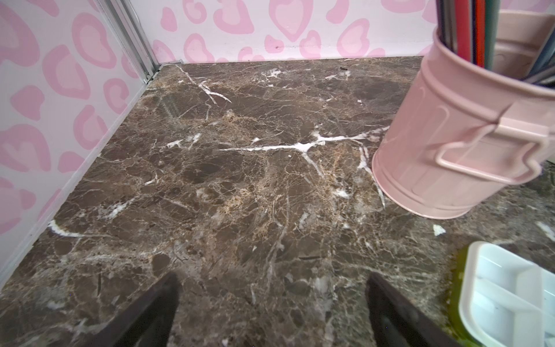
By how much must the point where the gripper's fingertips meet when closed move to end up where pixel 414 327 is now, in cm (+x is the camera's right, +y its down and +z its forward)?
(4.9, -0.2, -3.0)

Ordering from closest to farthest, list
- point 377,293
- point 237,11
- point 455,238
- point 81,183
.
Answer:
point 377,293 < point 455,238 < point 81,183 < point 237,11

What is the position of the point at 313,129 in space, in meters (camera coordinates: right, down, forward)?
(0.054, -0.051, 0.243)

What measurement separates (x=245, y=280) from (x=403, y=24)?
43.6cm

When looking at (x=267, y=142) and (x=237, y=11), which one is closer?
(x=267, y=142)

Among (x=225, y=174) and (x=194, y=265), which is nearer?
(x=194, y=265)

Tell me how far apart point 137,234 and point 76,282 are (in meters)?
0.05

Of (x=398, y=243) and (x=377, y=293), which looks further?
(x=398, y=243)

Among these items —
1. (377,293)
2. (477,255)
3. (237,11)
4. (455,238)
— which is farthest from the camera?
(237,11)

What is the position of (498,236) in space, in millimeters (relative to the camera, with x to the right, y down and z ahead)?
(187, 49, 159)

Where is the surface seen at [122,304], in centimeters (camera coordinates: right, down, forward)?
(-11.4, 9.5, 14.9)

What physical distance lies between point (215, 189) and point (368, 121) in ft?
0.66

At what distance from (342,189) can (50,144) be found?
0.37m

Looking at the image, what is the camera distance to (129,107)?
0.29 m

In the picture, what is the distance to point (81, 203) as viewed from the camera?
0.20 m

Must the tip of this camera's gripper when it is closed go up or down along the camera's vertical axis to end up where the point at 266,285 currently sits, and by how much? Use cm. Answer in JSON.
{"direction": "down", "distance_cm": 3.1}

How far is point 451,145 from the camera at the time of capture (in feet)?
0.38

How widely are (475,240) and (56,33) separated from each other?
0.52 metres

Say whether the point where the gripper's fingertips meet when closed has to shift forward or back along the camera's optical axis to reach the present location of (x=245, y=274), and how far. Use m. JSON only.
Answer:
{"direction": "forward", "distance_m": 0.061}

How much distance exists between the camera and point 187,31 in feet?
1.19

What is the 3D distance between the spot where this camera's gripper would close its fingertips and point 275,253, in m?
0.07

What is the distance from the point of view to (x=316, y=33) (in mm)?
348

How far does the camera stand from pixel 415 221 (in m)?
0.17

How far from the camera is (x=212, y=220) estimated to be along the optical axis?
0.18 metres

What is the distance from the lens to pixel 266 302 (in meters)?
0.14

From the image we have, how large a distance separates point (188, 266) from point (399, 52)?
1.499 ft

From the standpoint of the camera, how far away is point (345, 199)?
0.19 m
